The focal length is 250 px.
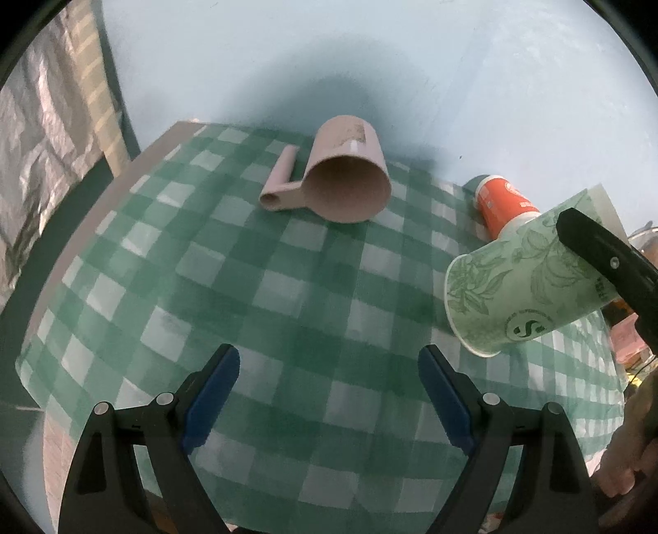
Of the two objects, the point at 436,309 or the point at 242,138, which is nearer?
the point at 436,309

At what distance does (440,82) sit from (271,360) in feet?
1.06

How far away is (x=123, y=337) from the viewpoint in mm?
138

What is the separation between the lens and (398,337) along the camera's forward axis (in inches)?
7.26

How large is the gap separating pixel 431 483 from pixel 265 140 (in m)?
0.39

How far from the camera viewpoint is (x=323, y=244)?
21.3 cm

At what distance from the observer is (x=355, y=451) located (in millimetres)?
137

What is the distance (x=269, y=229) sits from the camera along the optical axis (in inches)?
8.28

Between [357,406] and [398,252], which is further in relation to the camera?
[398,252]

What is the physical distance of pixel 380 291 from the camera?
0.661 ft

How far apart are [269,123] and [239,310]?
26.1 centimetres

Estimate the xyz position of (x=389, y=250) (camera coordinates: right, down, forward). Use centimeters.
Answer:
(5.7, -2.4, 22.6)

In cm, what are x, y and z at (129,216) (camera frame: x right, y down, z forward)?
(-19.5, -6.0, 18.7)

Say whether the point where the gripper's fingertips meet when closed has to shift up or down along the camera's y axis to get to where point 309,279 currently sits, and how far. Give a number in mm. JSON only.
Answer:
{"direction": "up", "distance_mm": 33}

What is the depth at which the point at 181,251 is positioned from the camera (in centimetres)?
18.2

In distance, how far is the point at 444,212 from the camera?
0.28 metres

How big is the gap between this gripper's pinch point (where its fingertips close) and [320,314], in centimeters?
5.1

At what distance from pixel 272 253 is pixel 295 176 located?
0.10 m

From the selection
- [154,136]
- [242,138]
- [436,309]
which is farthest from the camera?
[154,136]

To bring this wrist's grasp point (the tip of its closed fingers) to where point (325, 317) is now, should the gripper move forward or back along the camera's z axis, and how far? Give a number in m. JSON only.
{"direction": "forward", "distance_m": 0.050}

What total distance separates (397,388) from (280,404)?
0.08 metres

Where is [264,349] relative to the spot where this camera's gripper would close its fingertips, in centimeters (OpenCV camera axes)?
(-4.2, 1.4, 3.0)

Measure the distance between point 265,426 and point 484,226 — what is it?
0.34 meters

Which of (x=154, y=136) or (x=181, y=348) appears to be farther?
(x=154, y=136)

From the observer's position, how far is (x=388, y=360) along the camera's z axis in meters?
0.17

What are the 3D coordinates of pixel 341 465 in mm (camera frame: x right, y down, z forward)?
(9, 122, 131)

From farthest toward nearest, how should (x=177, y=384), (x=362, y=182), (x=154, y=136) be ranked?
(x=154, y=136) > (x=362, y=182) > (x=177, y=384)
